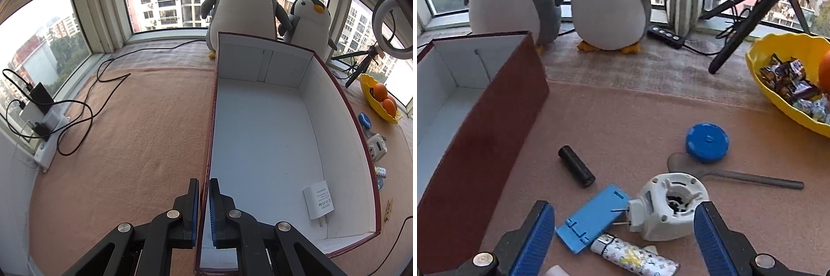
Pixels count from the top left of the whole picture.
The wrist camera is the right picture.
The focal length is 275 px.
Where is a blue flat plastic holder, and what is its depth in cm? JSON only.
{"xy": [593, 217], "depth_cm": 26.0}
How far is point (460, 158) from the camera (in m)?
0.214
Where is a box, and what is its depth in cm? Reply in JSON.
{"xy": [480, 164], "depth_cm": 24.3}
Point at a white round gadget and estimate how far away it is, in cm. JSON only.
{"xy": [673, 206], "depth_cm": 23.2}
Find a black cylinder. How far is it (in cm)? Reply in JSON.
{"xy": [576, 166], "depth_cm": 28.8}
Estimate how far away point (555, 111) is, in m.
0.359
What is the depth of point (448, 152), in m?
0.198
